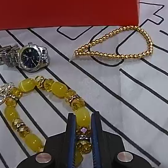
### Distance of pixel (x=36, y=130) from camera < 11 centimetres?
No.

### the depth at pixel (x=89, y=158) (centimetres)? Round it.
Looks like 12 centimetres.

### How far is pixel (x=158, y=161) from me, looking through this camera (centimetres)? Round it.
Somewhere near 11 centimetres.

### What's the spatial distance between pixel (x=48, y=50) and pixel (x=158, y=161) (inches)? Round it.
I get 5 inches.

